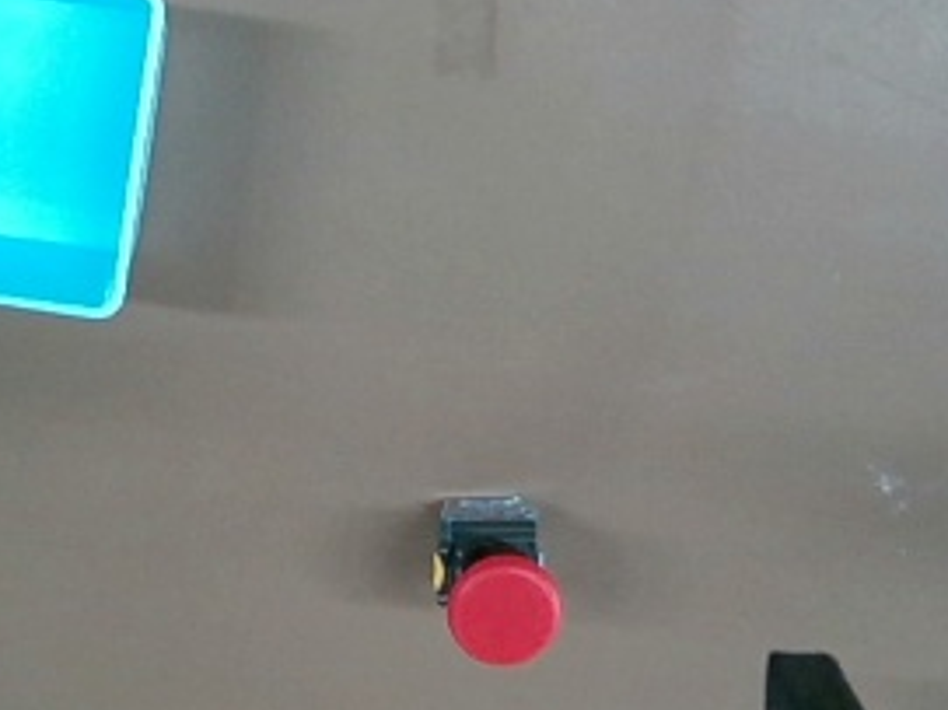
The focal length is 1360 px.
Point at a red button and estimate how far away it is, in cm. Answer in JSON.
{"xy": [505, 610], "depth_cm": 45.6}
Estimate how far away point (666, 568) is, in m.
0.54
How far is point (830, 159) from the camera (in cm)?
52.9
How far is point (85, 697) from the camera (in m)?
0.53
